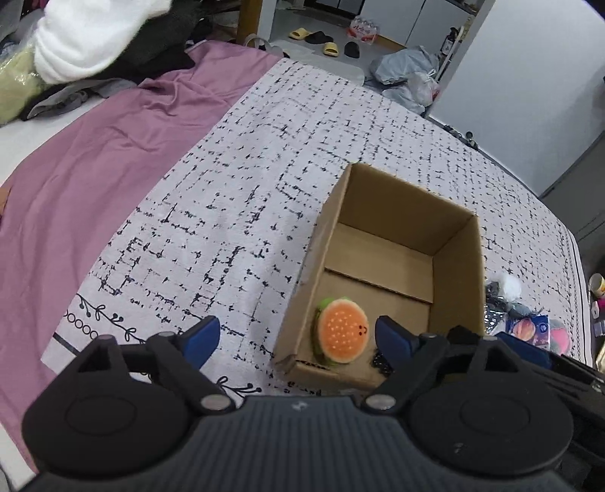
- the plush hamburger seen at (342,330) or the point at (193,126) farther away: the point at (193,126)
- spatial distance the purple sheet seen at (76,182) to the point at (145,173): 10.8cm
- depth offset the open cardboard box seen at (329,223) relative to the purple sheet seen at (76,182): -6.0cm
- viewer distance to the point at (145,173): 32.8cm
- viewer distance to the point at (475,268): 23.2cm
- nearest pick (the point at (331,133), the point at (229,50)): the point at (331,133)
